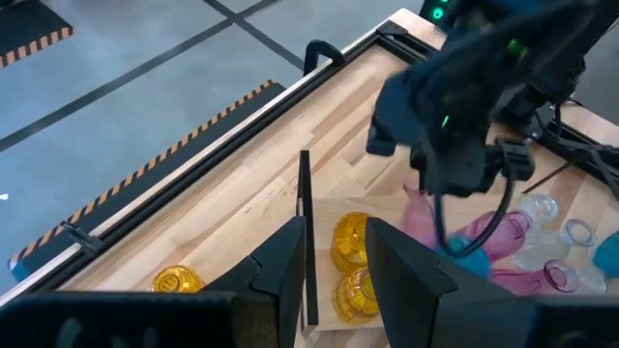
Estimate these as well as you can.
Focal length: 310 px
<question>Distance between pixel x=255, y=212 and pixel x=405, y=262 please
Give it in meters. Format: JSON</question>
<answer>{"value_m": 0.483}</answer>
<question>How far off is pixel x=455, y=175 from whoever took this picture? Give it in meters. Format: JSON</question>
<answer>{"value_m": 0.298}</answer>
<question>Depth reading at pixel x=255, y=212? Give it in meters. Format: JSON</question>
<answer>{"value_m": 0.540}</answer>
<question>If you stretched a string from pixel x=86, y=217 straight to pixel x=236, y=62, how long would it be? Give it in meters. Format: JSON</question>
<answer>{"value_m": 1.190}</answer>
